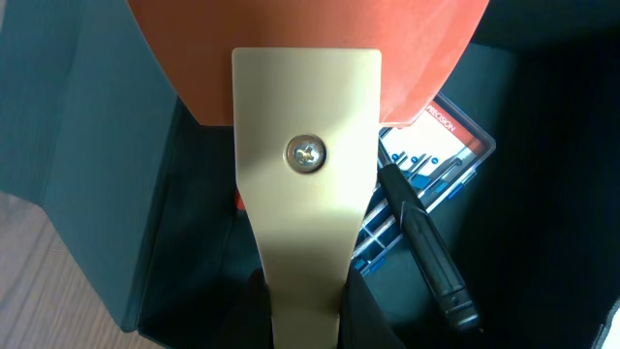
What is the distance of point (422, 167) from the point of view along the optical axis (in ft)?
0.633

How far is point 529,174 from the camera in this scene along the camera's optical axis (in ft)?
0.602

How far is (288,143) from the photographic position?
0.067m

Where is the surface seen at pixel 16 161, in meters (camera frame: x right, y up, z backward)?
(-0.243, 0.011, -0.257)

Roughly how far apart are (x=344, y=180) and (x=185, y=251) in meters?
0.142

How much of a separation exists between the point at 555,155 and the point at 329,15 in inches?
7.05

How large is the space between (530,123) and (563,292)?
0.095 metres

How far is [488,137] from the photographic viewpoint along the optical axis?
0.185m

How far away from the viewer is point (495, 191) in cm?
18.8

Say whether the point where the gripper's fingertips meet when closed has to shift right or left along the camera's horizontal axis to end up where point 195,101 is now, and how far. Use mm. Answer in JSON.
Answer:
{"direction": "left", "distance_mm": 25}

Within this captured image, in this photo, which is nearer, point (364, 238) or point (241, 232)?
point (364, 238)

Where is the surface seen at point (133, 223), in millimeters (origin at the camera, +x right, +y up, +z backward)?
(-91, -25, -159)

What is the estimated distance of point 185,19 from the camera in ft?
0.205

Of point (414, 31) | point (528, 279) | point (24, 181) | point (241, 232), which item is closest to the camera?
point (414, 31)

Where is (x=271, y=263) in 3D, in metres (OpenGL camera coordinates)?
(-0.010, -0.021, -0.076)

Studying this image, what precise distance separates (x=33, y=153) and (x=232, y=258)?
7.45 inches

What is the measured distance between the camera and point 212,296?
21.1cm

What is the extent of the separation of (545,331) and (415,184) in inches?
3.71

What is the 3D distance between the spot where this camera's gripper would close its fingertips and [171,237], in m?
0.100

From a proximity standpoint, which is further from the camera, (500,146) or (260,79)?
(500,146)

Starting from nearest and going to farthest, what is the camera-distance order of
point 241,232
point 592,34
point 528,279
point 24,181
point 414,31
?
1. point 414,31
2. point 592,34
3. point 528,279
4. point 241,232
5. point 24,181

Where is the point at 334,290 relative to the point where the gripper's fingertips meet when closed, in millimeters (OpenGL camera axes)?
(7, 4, 15)

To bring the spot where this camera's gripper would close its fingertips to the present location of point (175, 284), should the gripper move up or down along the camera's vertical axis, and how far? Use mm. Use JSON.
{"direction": "down", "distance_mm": 29}

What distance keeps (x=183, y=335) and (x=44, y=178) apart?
0.642 ft

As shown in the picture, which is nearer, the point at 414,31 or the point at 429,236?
the point at 414,31

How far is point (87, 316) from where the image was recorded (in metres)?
0.253

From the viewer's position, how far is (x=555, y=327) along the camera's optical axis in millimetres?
139
